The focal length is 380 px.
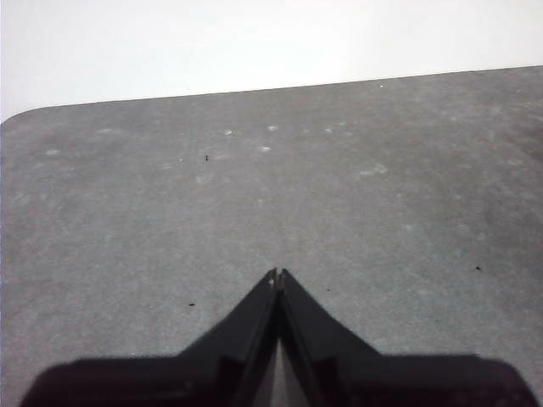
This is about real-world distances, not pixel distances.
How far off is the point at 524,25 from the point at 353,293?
0.690 m

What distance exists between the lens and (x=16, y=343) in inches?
10.11

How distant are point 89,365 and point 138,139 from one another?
1.718 ft

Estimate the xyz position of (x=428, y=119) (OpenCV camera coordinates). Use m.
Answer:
(0.215, -0.122, 0.554)

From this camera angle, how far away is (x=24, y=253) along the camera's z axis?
337mm

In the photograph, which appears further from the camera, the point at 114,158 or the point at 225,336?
the point at 114,158

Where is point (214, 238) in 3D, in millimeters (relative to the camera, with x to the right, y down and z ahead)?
(-57, 31, 342)

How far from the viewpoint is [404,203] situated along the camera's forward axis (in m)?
0.375

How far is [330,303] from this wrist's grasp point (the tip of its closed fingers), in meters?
0.151

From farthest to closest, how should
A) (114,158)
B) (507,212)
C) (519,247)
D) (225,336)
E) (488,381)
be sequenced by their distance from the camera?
1. (114,158)
2. (507,212)
3. (519,247)
4. (225,336)
5. (488,381)

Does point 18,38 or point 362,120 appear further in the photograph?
point 18,38

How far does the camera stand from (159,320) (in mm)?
268

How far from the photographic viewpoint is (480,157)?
0.450 m

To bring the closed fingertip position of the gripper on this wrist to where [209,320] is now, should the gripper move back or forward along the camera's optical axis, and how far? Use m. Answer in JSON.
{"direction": "forward", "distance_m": 0.133}

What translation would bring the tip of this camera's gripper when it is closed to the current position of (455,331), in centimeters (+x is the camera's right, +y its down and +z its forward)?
(11.3, 5.5, 11.5)

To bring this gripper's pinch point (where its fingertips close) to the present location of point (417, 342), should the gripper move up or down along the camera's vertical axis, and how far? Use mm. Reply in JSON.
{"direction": "down", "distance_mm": 60}

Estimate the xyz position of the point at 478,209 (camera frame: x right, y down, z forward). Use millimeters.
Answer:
(187, 5, 361)

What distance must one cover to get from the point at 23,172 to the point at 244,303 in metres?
0.475

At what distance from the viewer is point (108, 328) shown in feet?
0.868

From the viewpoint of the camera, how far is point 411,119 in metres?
0.557

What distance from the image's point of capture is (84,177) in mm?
450

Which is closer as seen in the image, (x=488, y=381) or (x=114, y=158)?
(x=488, y=381)

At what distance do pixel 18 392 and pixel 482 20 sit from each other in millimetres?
812

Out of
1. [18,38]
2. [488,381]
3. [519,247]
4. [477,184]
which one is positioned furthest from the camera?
[18,38]

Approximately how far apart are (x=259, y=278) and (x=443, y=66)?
61.7cm

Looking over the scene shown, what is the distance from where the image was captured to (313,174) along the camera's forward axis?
0.435 meters

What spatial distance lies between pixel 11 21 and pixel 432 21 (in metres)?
0.684
